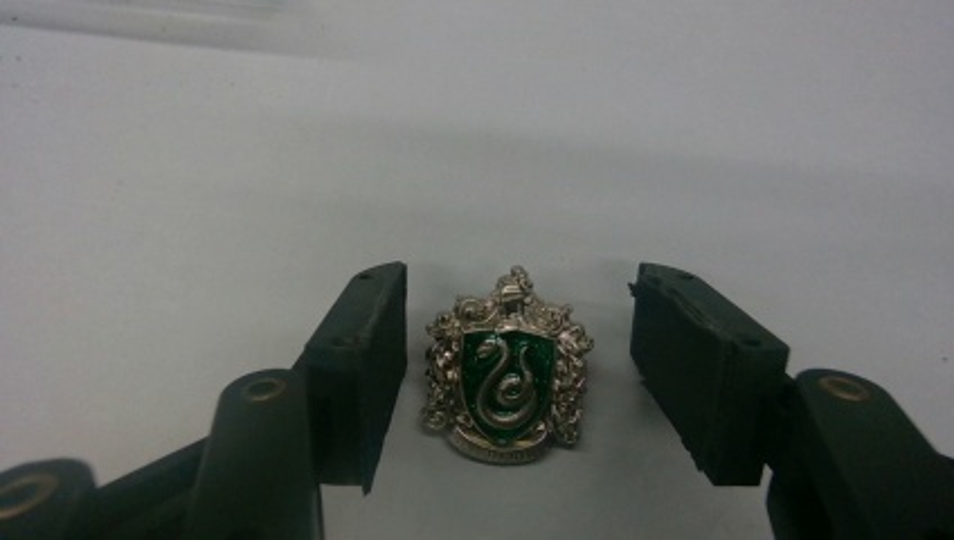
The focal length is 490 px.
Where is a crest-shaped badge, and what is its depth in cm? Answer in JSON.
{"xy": [507, 349], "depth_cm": 8.5}
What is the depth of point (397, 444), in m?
0.104
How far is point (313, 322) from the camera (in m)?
0.113
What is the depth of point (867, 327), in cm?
11.2
